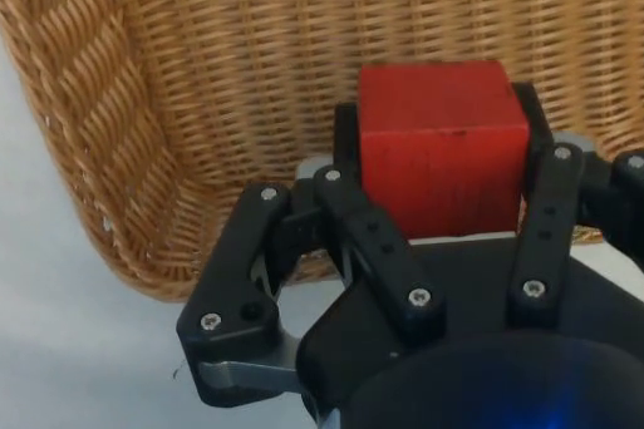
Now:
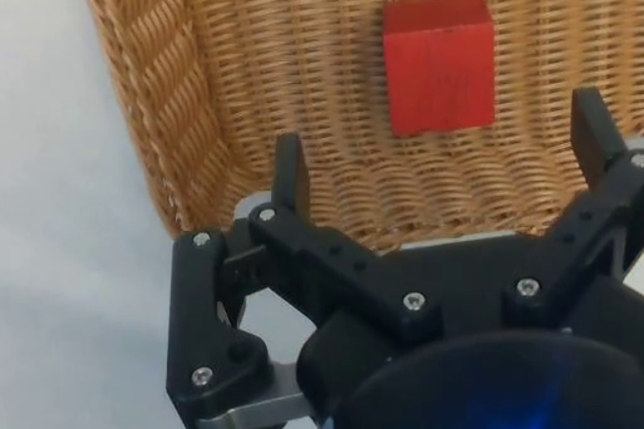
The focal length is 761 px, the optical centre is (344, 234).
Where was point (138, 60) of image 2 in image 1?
[52, 61]
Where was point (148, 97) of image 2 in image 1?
[67, 104]
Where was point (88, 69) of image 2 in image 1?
[8, 73]
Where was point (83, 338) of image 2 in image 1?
[31, 375]
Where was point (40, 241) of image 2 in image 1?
out of view
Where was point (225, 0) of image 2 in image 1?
out of view
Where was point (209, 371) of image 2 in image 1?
moved
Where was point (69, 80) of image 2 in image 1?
out of view
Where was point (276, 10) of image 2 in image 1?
out of view
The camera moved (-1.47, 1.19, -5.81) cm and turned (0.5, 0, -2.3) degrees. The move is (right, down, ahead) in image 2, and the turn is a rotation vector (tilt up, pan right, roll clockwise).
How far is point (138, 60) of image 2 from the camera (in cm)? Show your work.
Same point in image 1: (52, 61)
Lens distortion: small
Corrected for the turn = (52, 61) rotated by (-0.5, 0, 2.3) degrees = (60, 56)
Shift in x = 60 - 138 = -78 px
Pixels from centre = 60 - 344 = -284 px
Depth = (focal length · move right - pixels from centre · move ahead) / shift = (761 · (-1.47) - (-284) · (-5.81)) / (-78) = (-1118.67 - 1650.04) / (-78) = -2768.71 / (-78) = 35.5 cm
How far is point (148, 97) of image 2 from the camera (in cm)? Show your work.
Same point in image 1: (67, 104)
Lens distortion: small
Corrected for the turn = (67, 104) rotated by (-0.5, 0, 2.3) degrees = (73, 100)
Shift in x = 73 - 148 = -75 px
Pixels from centre = 73 - 344 = -271 px
Depth = (focal length · move right - pixels from centre · move ahead) / shift = (761 · (-1.47) - (-271) · (-5.81)) / (-75) = (-1118.67 - 1574.51) / (-75) = -2693.18 / (-75) = 35.9 cm
